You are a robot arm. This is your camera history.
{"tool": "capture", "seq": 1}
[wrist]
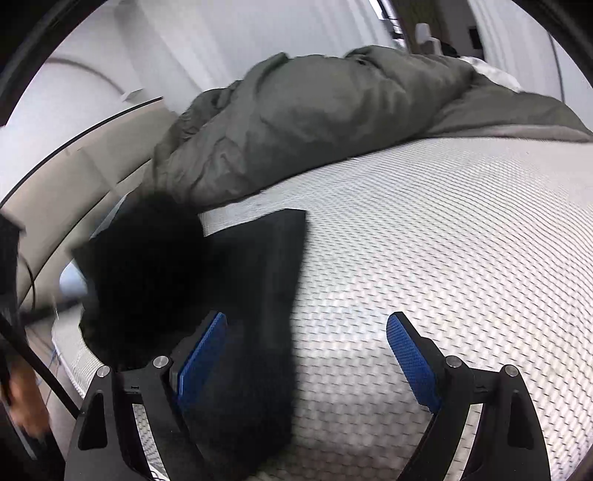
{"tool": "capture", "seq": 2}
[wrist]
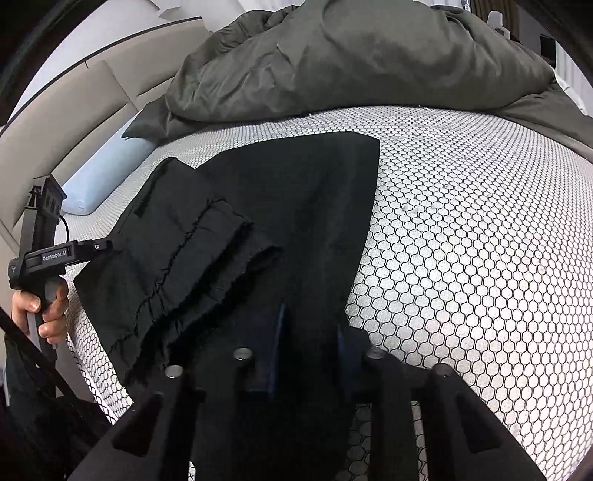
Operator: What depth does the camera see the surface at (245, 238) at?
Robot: 15.3 centimeters.
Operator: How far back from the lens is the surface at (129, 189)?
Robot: 46.7 centimeters.
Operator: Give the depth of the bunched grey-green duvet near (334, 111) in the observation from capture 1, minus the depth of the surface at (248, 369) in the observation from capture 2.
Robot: 32.3 centimeters.
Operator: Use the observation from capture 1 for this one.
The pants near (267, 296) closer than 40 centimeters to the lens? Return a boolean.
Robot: True
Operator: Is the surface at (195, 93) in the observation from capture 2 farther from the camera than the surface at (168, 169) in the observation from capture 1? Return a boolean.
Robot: False
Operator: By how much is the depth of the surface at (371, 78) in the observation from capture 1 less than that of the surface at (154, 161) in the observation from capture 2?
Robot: 18.4 centimeters.
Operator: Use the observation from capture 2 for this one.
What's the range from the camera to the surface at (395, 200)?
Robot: 20.1 centimeters.
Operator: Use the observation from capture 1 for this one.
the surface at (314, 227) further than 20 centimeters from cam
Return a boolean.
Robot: True
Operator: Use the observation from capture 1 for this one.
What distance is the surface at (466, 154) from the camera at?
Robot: 30.1 centimeters.
